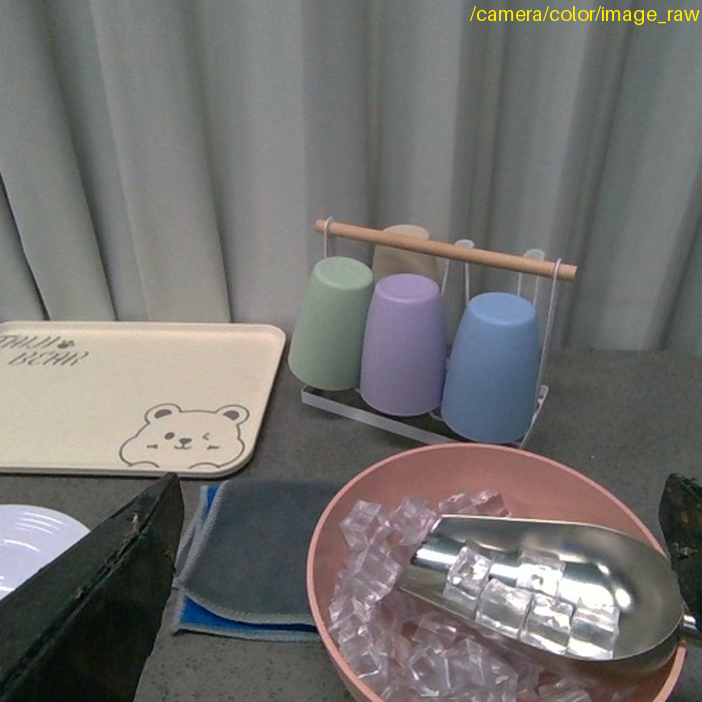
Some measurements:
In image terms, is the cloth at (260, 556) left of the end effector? Yep
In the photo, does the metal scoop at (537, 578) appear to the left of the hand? Nope
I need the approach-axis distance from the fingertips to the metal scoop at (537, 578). 14.2cm
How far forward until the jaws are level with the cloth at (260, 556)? 22.2cm
